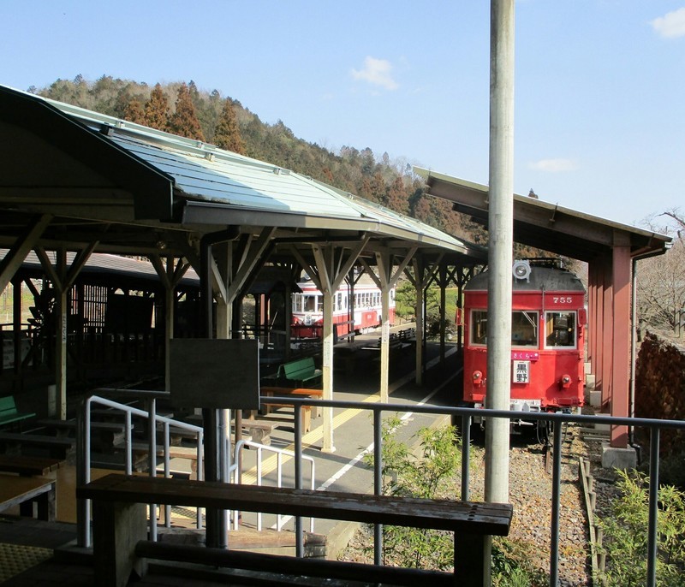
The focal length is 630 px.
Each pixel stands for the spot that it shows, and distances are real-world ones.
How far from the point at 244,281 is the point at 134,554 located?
414 centimetres

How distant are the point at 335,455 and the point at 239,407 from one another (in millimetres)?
6068

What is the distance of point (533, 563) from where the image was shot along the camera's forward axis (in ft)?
18.1

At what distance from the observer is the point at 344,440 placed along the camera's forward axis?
9.53m

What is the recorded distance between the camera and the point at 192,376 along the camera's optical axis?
291 cm

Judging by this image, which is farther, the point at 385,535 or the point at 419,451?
the point at 419,451

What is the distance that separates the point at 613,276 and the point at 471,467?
3.61m

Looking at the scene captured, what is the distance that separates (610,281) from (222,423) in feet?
35.5

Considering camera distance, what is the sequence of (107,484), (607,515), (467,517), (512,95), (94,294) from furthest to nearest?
1. (94,294)
2. (607,515)
3. (512,95)
4. (107,484)
5. (467,517)

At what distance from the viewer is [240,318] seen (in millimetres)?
8109

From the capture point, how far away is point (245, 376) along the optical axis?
285cm

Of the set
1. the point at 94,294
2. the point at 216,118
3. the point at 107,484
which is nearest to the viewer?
the point at 107,484

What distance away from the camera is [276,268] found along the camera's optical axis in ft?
50.6

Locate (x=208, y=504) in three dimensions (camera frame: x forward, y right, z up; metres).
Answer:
(2.60, -0.56, -0.88)

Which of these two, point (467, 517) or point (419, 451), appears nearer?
point (467, 517)

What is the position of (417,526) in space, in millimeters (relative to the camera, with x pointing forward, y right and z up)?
(2324, 278, -867)

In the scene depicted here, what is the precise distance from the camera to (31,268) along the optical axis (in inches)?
531

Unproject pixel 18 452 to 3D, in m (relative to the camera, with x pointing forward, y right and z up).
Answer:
(7.21, -3.74, -1.83)

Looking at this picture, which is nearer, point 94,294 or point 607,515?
point 607,515

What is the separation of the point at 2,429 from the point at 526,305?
803 centimetres

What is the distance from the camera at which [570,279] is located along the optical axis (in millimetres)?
10398

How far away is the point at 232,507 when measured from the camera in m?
2.57

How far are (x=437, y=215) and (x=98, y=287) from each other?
196 ft
